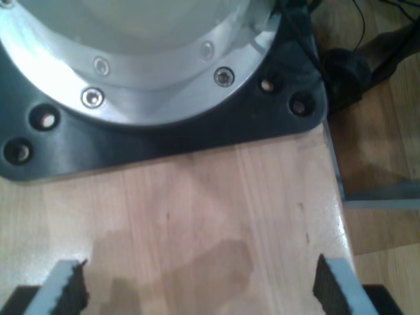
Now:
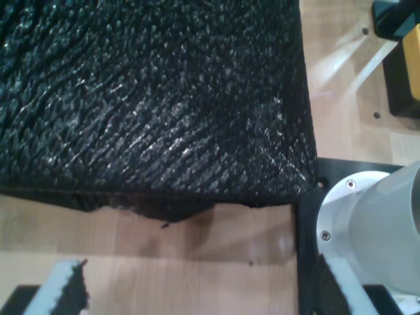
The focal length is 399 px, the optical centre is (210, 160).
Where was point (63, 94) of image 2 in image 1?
out of view
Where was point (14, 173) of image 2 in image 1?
out of view
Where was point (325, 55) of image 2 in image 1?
out of view
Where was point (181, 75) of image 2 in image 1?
out of view
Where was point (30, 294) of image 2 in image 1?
on the gripper
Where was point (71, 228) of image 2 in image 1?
out of view
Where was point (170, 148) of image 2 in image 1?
out of view
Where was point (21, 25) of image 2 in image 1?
out of view
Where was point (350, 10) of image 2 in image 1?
out of view
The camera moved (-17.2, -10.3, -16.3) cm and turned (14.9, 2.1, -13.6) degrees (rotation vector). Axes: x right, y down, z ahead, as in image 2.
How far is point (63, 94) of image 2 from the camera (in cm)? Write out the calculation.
Same point in image 1: out of view, so can't triangulate
Depth by eye ≈ 25.0 cm
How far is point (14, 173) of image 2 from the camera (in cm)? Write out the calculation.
Same point in image 1: out of view, so can't triangulate
Depth by eye ≈ 23.6 cm
